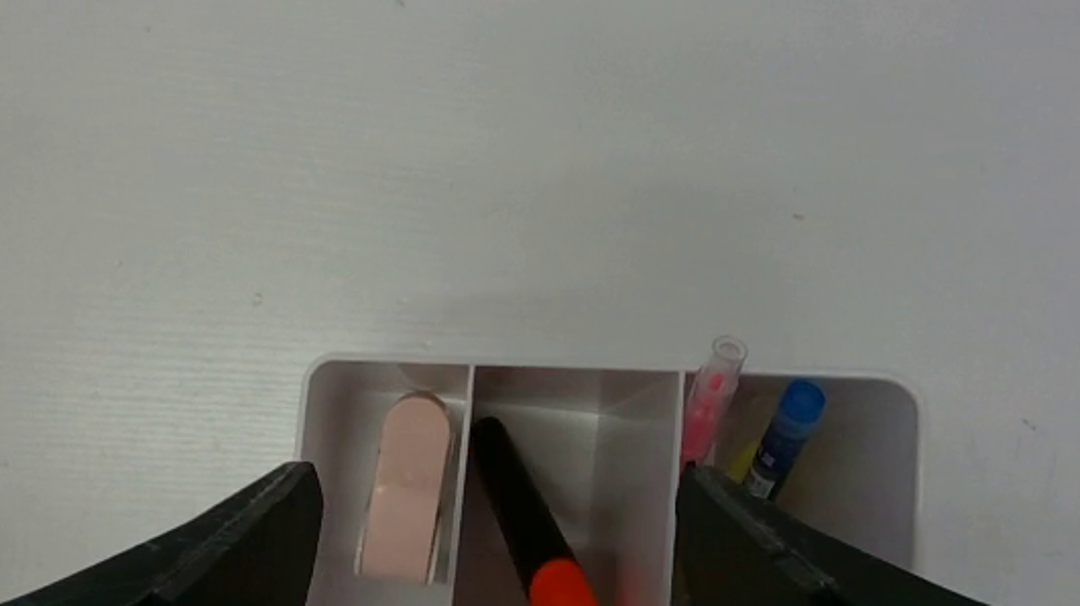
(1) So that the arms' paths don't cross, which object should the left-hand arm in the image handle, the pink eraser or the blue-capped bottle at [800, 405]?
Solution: The pink eraser.
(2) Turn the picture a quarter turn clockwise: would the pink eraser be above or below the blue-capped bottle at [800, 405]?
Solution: Above.
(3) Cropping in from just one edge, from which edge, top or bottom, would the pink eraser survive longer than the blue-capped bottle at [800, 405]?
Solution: Top.
